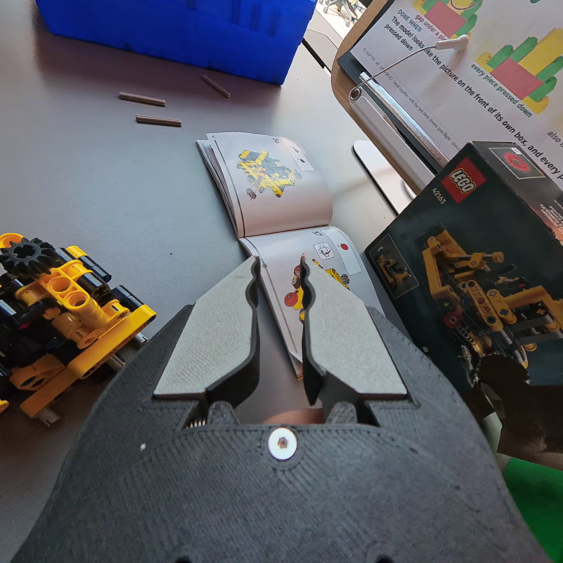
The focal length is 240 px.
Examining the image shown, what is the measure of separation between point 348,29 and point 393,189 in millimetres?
4800

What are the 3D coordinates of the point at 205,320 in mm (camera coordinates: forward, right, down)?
(87, -28, 14)

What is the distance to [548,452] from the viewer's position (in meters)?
0.141

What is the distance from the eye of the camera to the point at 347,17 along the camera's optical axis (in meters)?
3.606

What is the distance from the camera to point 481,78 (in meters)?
0.201

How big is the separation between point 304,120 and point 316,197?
0.180m

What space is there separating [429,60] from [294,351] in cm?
29.1

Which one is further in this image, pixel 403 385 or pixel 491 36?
pixel 491 36

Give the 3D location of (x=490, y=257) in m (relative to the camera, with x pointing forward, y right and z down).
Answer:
(0.144, 0.127, -0.014)

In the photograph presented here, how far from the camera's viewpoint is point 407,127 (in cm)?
22.9

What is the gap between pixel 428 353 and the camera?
19.9 centimetres

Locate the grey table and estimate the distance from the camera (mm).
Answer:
(121, 189), 183 mm

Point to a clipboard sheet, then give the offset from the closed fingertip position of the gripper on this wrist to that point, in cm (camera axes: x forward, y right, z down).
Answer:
[456,69], offset (5.7, 15.6, -17.4)

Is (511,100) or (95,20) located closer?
(511,100)

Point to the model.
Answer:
[67, 307]

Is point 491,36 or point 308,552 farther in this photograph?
point 491,36

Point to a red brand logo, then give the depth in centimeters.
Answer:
(463, 179), 14.8 centimeters

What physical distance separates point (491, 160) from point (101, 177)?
26.3cm

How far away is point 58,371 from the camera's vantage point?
11.5 cm

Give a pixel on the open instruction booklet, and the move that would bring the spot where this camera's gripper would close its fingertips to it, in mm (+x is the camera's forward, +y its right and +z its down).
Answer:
(274,189), offset (59, -6, -69)

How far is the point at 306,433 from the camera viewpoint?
0.051 metres

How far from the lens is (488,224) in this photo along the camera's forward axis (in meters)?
0.141

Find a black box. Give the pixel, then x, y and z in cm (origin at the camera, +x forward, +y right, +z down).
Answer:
[456,274], at (16.4, 12.2, -0.5)
